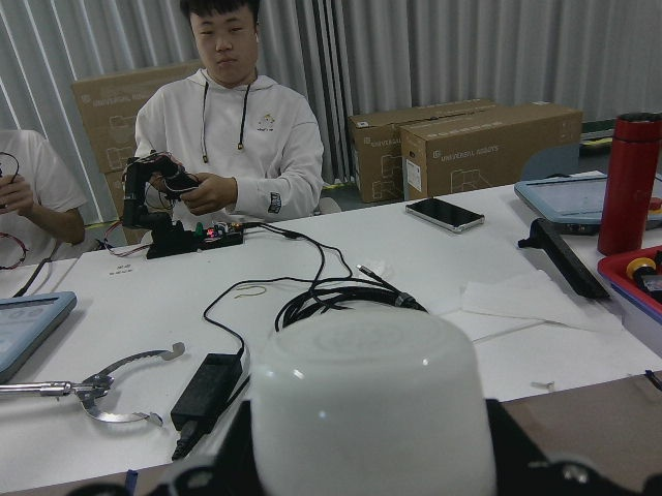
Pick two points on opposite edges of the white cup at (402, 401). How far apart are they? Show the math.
True size ≈ 6.0 cm
Edges: (251, 401), (484, 401)
Size in the image = 484 - 251 = 233 px
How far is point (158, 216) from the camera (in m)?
0.989
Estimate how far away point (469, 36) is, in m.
3.072
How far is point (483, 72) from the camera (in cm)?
318.9
